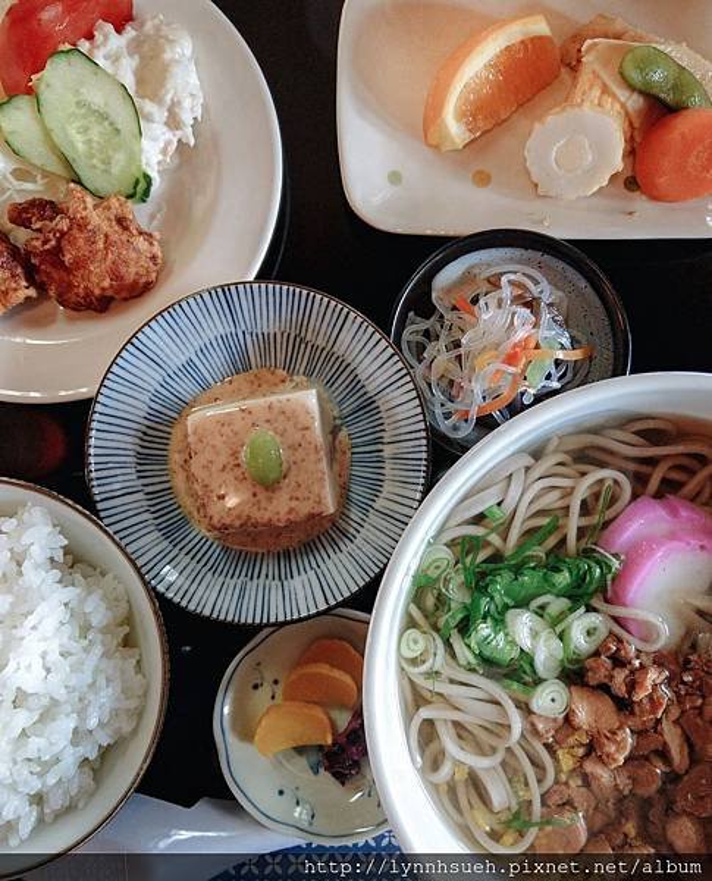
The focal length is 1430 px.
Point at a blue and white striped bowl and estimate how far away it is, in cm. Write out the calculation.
Location: (213, 359)
Edges: (193, 611), (316, 294)
Size in pixels = √((316 - 193)² + (611 - 294)²) = 340 px
Actual size ≈ 13.0 cm
Distance from the camera = focal length · actual size / size in pixels = 1430 · 13.0 / 340 = 54.7 cm
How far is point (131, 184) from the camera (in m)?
0.56
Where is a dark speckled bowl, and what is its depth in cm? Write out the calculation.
Location: (561, 270)
Edges: (405, 285), (626, 317)
Size in pixels = √((626 - 405)² + (317 - 285)²) = 223 px
Actual size ≈ 8.7 cm
Distance from the camera = focal length · actual size / size in pixels = 1430 · 8.7 / 223 = 55.8 cm
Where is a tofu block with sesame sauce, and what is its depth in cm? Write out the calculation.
Location: (267, 469)
Edges: (197, 513), (335, 425)
Size in pixels = √((335 - 197)² + (513 - 425)²) = 164 px
Actual size ≈ 6.3 cm
Distance from the camera = focal length · actual size / size in pixels = 1430 · 6.3 / 164 = 54.9 cm
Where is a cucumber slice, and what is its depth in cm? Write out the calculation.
Location: (93, 124)
Edges: (55, 53), (132, 197)
Size in pixels = √((132 - 55)² + (197 - 53)²) = 163 px
Actual size ≈ 6.4 cm
Distance from the camera = focal length · actual size / size in pixels = 1430 · 6.4 / 163 = 56.1 cm
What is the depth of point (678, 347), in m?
0.57
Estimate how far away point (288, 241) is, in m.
0.58
